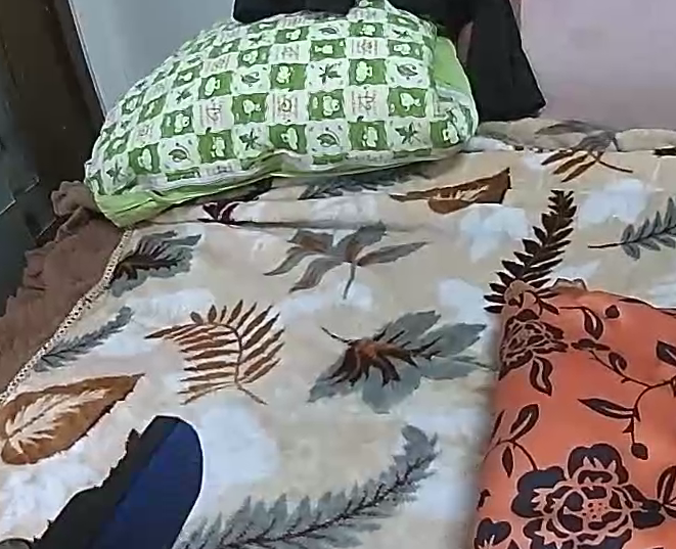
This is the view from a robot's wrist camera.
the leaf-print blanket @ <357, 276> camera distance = 61.9 cm
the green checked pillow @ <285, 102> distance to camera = 72.3 cm
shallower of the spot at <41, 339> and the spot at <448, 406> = the spot at <448, 406>
